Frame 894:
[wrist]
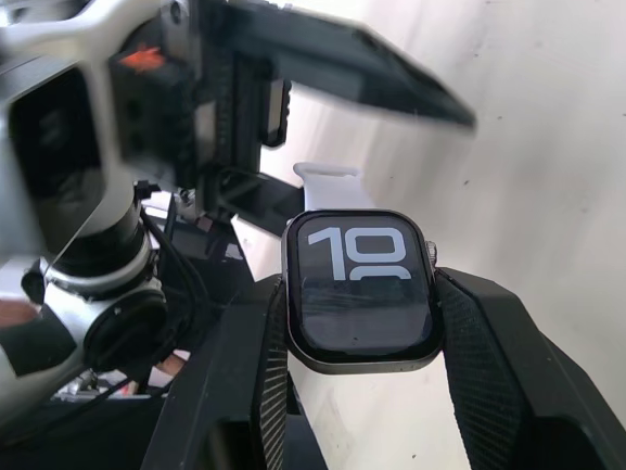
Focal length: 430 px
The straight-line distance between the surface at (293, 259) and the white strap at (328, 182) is 3.6cm.
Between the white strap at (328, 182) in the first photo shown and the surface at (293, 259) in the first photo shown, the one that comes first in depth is the surface at (293, 259) in the first photo shown.
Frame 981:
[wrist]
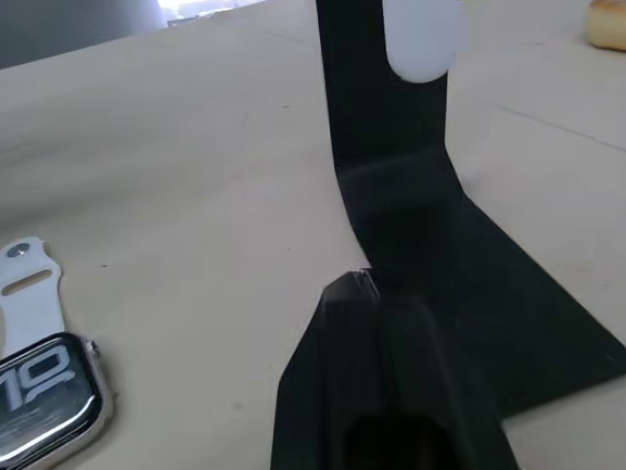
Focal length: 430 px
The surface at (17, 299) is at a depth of 18.5cm.
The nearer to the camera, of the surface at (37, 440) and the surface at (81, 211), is the surface at (37, 440).
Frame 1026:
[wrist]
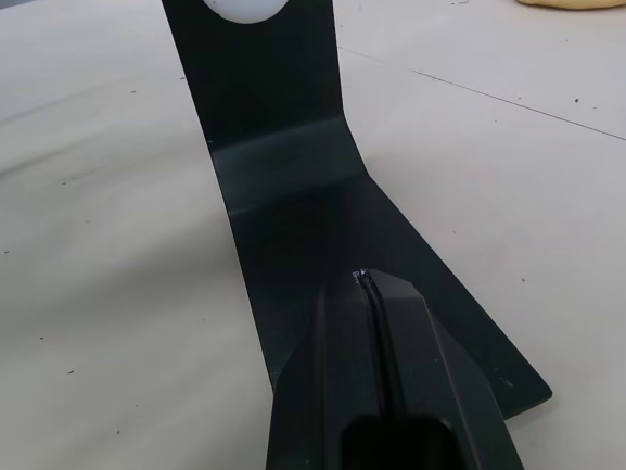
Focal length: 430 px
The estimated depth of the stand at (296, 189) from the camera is 14.6cm.
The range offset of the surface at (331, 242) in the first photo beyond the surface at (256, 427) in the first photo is 4.3cm.
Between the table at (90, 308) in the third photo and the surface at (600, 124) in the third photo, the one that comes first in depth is the table at (90, 308) in the third photo.
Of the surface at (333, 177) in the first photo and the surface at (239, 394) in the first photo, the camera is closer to the surface at (239, 394) in the first photo.
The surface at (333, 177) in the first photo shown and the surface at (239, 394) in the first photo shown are 8.7cm apart.
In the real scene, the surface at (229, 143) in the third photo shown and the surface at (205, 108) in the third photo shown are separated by 1.5cm, point to point.
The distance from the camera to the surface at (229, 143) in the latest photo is 14.6cm.
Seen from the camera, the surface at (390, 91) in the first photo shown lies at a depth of 11.4cm.
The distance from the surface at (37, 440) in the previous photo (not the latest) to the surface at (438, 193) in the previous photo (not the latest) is 17.3cm.
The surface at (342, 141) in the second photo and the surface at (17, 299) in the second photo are 15.6cm apart.
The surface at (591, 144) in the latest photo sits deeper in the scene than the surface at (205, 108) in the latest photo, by 2.6cm.
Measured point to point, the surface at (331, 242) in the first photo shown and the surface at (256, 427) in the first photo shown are 5.1cm apart.
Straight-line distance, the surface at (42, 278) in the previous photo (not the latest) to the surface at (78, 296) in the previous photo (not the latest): 2.8cm.
